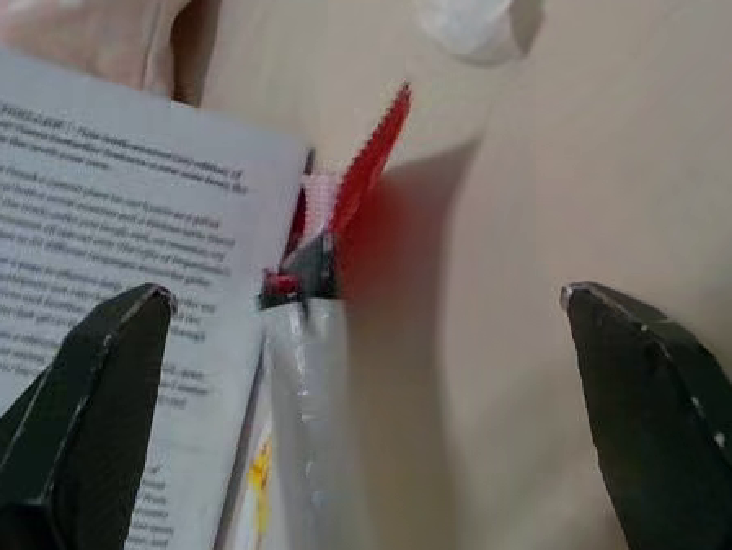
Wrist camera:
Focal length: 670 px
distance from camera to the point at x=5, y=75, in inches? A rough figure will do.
8 in
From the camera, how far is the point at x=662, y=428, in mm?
82 mm
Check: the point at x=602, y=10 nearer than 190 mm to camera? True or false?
True
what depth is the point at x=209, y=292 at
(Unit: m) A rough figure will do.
0.21 m
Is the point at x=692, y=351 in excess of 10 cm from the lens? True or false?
False
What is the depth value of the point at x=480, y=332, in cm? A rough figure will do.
15 cm
